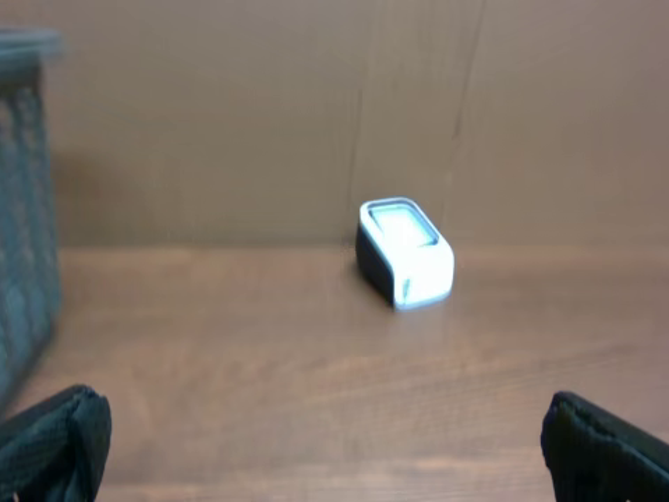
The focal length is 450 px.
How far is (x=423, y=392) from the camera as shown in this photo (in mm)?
429

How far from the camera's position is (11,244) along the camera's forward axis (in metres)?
0.336

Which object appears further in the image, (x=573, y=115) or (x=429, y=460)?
(x=573, y=115)

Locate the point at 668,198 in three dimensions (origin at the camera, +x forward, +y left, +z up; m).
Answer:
(0.759, -0.550, 0.086)

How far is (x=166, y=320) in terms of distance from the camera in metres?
0.491

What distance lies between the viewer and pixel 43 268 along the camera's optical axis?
1.315ft

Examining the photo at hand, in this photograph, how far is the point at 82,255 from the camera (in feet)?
1.969

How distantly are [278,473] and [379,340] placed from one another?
0.627 ft

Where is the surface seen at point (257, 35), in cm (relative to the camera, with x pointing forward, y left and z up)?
(54.5, 9.4, 26.1)

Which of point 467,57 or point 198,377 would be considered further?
point 467,57

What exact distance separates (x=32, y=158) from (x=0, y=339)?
14.8cm

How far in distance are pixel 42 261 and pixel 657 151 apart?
2.764 feet

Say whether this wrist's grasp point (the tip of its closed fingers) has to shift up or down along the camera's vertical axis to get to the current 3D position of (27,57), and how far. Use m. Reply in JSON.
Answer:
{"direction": "up", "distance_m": 0.177}

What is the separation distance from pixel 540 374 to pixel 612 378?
76mm

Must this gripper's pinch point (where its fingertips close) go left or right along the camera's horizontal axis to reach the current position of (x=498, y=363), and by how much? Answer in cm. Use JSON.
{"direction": "right", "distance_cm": 17.4}

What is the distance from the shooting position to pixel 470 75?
2.003 feet

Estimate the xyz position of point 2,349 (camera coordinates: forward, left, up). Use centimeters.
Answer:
(32.7, 24.9, -7.4)

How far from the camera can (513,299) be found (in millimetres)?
587

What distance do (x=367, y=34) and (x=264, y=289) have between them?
343 mm

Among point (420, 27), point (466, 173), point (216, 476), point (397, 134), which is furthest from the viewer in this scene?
point (466, 173)

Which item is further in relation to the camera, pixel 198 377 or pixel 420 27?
pixel 420 27

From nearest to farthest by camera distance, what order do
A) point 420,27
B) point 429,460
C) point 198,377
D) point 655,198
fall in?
point 429,460 → point 198,377 → point 420,27 → point 655,198

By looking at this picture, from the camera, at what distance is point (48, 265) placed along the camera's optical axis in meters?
0.412

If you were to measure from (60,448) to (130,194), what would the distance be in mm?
586

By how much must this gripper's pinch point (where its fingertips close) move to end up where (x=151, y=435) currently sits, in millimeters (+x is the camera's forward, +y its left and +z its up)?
(263, 144, -115)

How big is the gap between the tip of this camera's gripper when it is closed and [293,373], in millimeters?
354

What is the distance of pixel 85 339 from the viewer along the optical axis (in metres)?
0.452
